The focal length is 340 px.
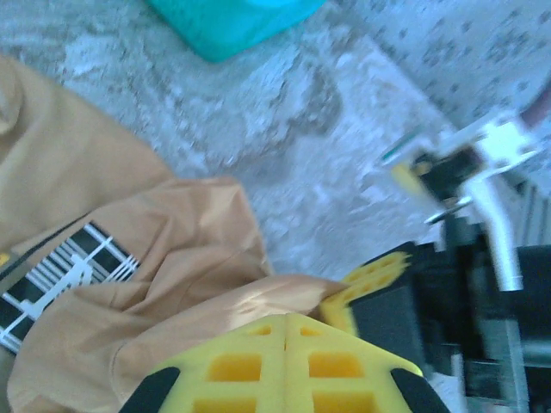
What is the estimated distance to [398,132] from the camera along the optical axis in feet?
1.393

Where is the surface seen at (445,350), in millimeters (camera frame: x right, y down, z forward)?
(79, 69, 160)

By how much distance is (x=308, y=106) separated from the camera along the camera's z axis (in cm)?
36.7

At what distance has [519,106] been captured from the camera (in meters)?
0.482

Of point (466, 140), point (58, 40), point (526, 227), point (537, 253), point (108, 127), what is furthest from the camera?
point (526, 227)

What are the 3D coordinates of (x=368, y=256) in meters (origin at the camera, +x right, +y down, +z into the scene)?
(0.085, 0.048, 0.323)

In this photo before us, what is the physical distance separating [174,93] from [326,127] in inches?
6.35

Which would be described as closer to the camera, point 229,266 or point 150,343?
point 150,343

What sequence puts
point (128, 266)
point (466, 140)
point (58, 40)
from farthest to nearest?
point (58, 40)
point (128, 266)
point (466, 140)

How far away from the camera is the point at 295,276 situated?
0.202 meters

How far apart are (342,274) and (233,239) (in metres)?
0.110

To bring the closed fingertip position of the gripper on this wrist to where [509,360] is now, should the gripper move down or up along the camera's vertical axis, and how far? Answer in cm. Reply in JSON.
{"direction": "down", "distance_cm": 2.5}

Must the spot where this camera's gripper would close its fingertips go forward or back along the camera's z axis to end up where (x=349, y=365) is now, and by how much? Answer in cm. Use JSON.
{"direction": "back", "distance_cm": 2.2}

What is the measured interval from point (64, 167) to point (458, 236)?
24.1 centimetres

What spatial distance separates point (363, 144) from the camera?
38.5 cm

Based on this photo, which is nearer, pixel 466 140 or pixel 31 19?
pixel 466 140

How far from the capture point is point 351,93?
16.23 inches

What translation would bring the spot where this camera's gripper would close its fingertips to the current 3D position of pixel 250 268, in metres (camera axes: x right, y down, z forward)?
(-0.021, 0.007, 0.135)

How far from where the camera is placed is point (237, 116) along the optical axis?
0.317 metres

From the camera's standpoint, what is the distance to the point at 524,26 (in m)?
0.426

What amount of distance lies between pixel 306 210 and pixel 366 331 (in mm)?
150

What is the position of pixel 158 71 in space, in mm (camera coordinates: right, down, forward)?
(-107, -119, 296)

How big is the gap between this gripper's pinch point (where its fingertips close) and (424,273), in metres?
0.097

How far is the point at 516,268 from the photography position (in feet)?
0.471

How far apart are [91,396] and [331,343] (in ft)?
0.488

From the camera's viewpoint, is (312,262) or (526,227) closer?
(312,262)

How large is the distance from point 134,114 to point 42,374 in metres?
0.190
